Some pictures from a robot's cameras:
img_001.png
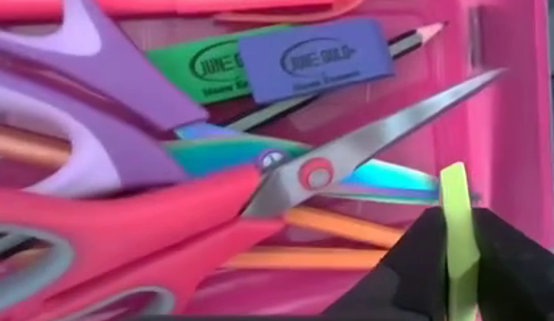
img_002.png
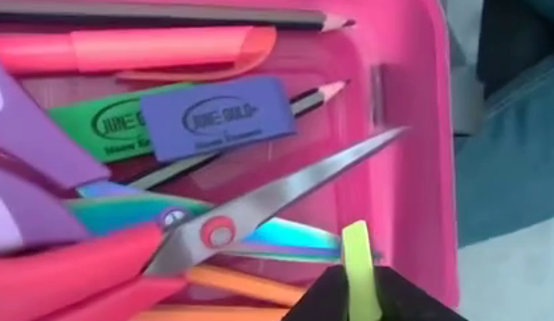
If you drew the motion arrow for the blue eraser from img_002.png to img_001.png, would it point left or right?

right

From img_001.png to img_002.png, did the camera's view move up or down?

up

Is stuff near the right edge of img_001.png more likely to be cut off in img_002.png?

no

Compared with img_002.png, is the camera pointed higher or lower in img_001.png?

lower

